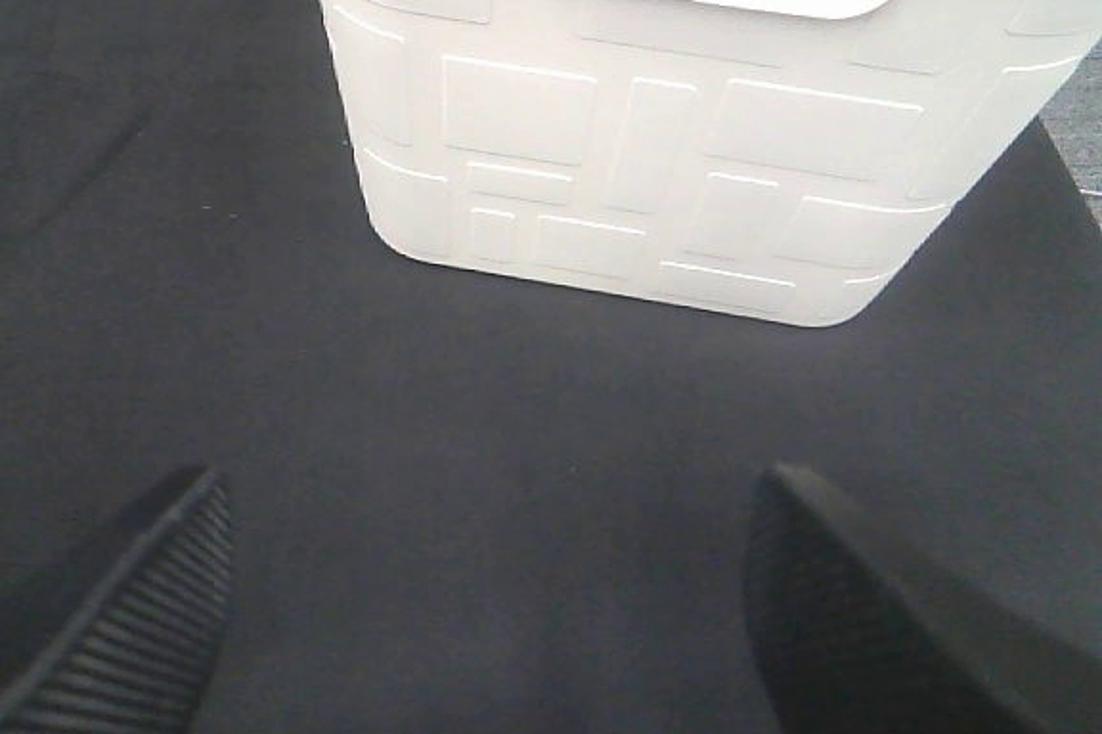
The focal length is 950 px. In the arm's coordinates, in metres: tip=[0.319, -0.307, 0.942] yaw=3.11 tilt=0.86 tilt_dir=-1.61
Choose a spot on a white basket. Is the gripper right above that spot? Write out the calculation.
White basket: pixel (641, 167)
Where the gripper would land: (472, 702)
Gap right in the picture: about 0.054 m
Gap up in the picture: about 0.154 m
Picture right, in the arm's axes = (cos(yaw), sin(yaw)) = (cos(3.11), sin(3.11)) = (-1.000, 0.032)
Picture up, in the arm's axes = (-sin(yaw), cos(yaw)) = (-0.032, -1.000)
Move = gap right * picture right + gap up * picture up = 0.054 * (-1.000, 0.032) + 0.154 * (-0.032, -1.000) = (-0.059, -0.152) m
New position = tip + move = (0.319, -0.307) + (-0.059, -0.152) = (0.260, -0.459) m
Length of the move = sqrt((-0.059)^2 + (-0.152)^2) = 0.163 m
Lined up (within 0.02 m)? 0.163 >= 0.02, so no
